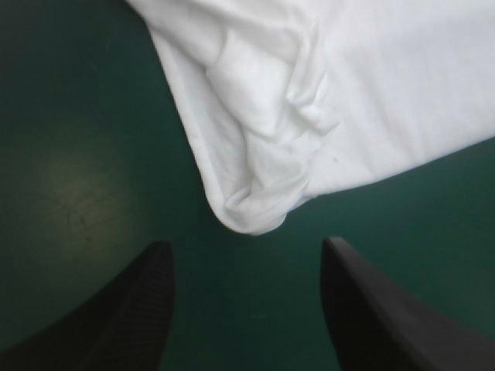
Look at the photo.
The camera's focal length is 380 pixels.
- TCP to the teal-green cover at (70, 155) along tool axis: 10 cm
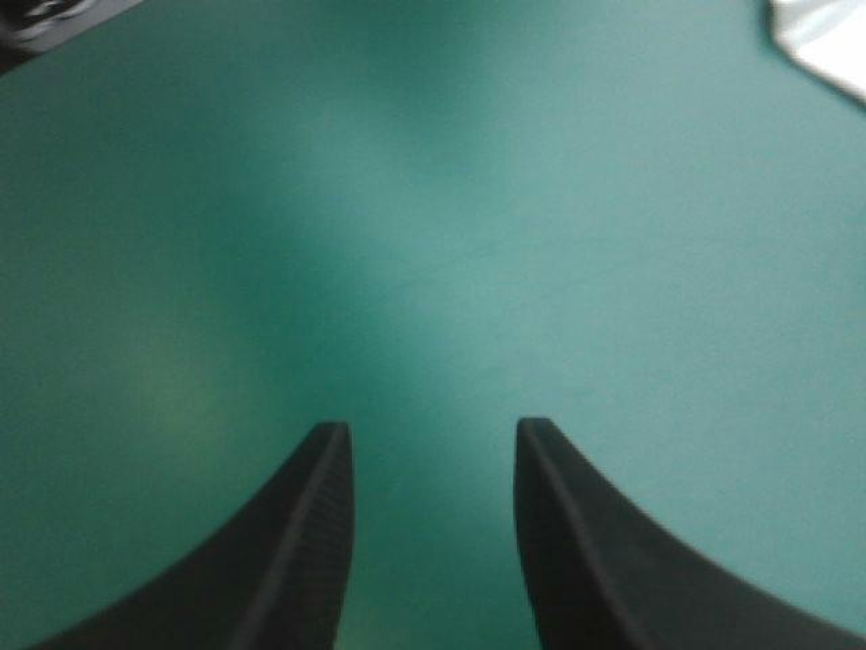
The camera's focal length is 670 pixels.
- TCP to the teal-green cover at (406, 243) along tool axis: 29 cm
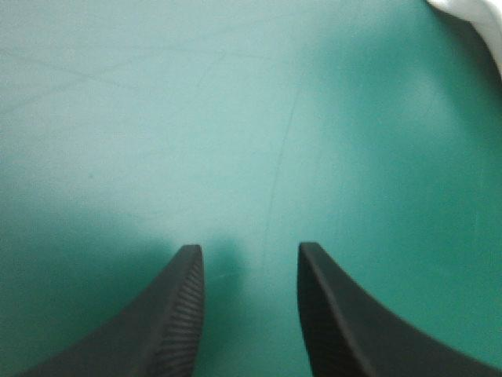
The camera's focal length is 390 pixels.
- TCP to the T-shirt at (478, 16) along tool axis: 11 cm
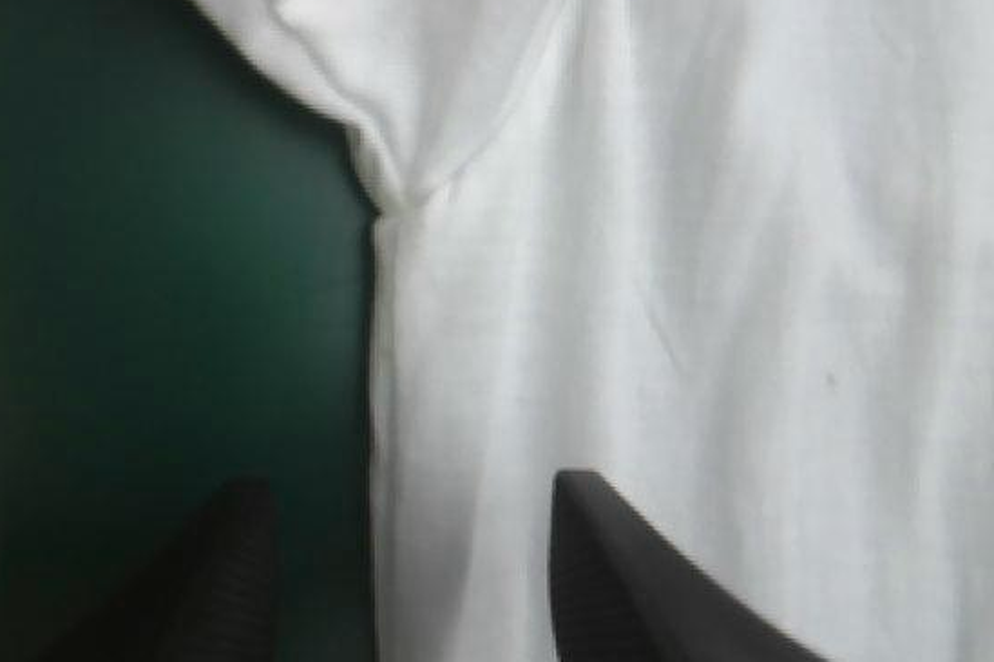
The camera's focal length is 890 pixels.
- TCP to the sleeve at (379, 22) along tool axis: 5 cm
